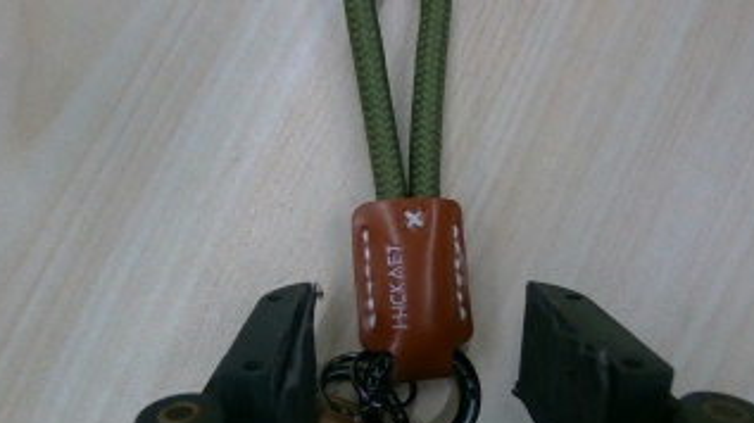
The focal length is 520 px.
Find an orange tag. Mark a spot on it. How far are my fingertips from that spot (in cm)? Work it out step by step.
Where the fingertips would meet: pixel (425, 314), depth ~ 11.2 cm
Orange tag: pixel (410, 272), depth ~ 10.6 cm
Forward = object depth - fingertip depth = 10.6 - 11.2 = -0.6 cm
Right of the fingertips ~ -0.4 cm
Down from the fingertips ~ -0.9 cm
Total distance = sqrt(forward**2 + right**2 + down**2) = sqrt((-0.6)**2 + (-0.4)**2 + (-0.9)**2) = 1.2 cm
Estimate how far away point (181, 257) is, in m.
0.119
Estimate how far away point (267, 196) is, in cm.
12.0
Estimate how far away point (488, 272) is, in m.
0.119
